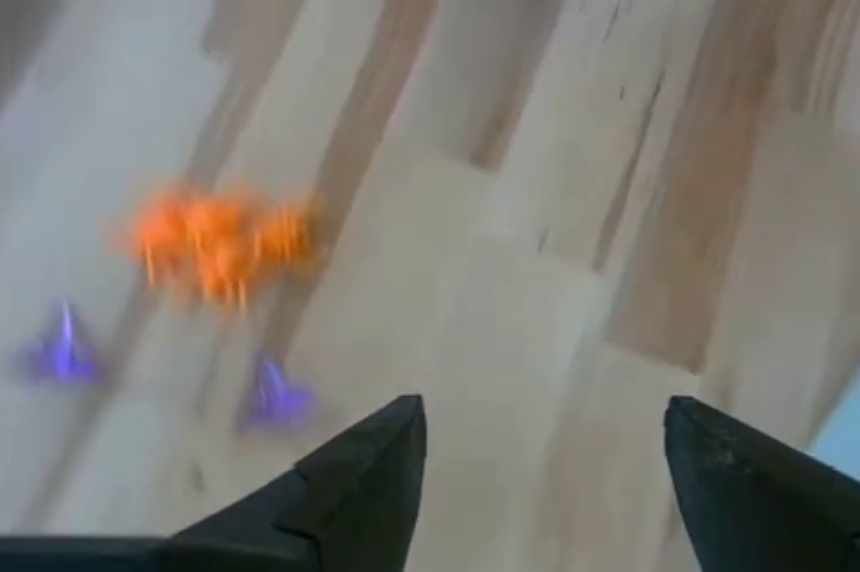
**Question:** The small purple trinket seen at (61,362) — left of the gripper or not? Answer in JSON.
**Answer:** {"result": true}

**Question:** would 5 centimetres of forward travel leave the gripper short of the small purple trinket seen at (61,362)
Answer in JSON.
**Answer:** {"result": true}

